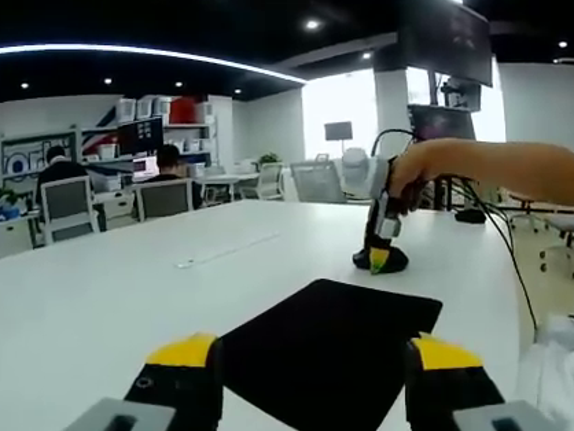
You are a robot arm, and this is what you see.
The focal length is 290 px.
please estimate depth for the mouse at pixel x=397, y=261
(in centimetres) I'd estimate 46.0 cm.
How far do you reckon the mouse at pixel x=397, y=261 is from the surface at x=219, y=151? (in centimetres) About 597.6 cm apart.
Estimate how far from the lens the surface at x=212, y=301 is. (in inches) 16.5 in from the camera.
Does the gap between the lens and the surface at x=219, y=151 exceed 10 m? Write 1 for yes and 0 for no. 0
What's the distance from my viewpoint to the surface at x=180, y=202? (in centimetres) Approximately 211.8 cm.
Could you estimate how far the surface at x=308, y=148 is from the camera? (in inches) 231.4 in, roughly.
